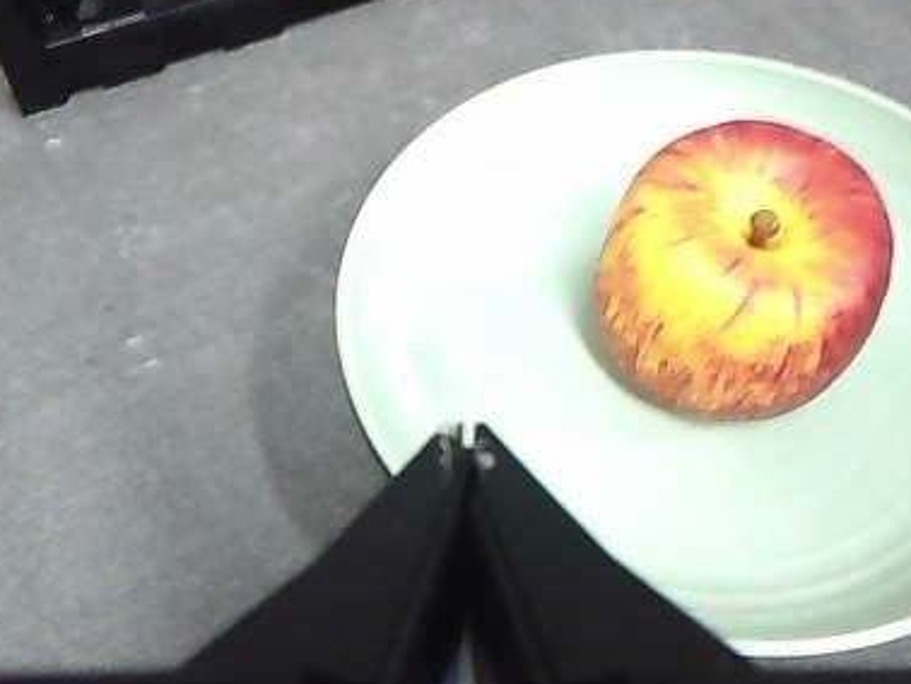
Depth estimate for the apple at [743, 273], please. Somewhere near 0.250 m.
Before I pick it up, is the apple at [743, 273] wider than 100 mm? No.
